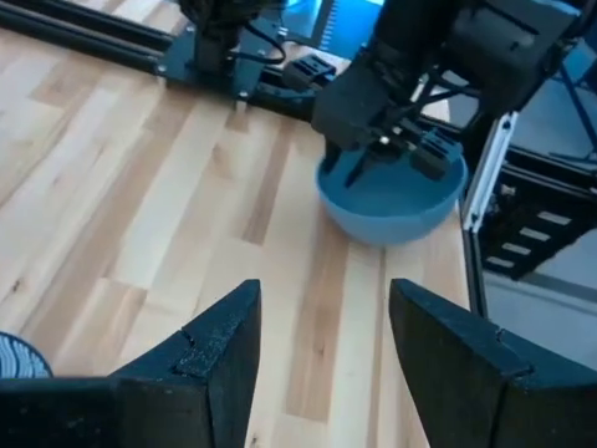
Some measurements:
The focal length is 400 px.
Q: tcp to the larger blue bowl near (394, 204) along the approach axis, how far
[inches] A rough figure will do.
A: 14
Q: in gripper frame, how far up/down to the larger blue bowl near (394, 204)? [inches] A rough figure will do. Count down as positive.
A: 3
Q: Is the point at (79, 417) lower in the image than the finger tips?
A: yes
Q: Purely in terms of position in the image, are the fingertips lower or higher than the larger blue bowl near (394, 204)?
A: lower
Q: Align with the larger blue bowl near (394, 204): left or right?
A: right
